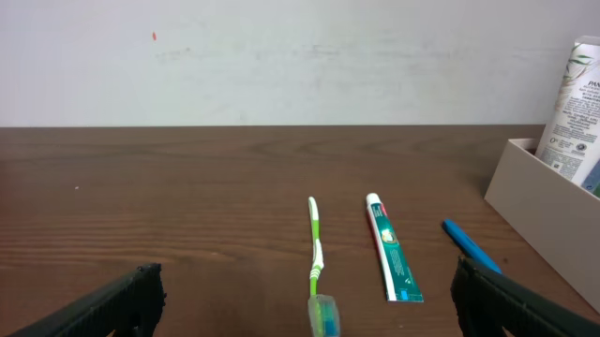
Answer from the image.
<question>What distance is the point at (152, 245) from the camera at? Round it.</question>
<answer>33 centimeters.</answer>
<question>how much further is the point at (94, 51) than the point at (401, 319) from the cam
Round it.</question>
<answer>26 centimeters.</answer>
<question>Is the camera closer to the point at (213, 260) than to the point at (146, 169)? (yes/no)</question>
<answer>Yes.</answer>
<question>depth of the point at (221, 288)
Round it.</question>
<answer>29 centimeters.</answer>
